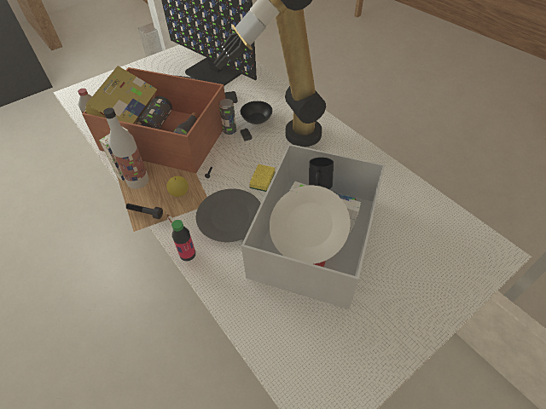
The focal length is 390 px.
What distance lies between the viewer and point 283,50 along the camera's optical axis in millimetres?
1203

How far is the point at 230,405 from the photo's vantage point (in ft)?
4.904

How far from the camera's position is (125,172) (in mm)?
1294

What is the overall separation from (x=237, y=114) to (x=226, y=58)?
474mm

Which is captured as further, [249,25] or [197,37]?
[197,37]

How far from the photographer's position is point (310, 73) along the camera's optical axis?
4.178ft

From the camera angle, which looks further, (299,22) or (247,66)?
(247,66)

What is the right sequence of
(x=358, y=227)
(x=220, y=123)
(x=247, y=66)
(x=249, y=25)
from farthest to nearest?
(x=247, y=66)
(x=220, y=123)
(x=358, y=227)
(x=249, y=25)

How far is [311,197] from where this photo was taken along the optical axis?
1096 millimetres

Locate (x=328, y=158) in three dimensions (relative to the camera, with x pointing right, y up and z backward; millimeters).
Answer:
(168, 140, -1207)

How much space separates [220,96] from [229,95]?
0.235 metres

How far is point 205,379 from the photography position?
1555mm

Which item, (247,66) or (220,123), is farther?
(247,66)

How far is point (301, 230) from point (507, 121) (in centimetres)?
208.6

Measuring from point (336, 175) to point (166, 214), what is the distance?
560mm

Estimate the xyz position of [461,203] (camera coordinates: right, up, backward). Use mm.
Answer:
(1002, 7, -2089)

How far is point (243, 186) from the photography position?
4.444 feet

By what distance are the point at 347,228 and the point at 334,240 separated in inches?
1.82

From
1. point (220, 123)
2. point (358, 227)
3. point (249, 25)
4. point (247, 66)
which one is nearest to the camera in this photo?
point (249, 25)

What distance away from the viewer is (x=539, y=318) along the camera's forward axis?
1686 millimetres

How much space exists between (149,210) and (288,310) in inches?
21.57

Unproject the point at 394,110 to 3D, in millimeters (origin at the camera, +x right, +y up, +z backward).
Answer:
(799, 620, -2590)

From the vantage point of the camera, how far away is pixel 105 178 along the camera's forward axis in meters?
2.251
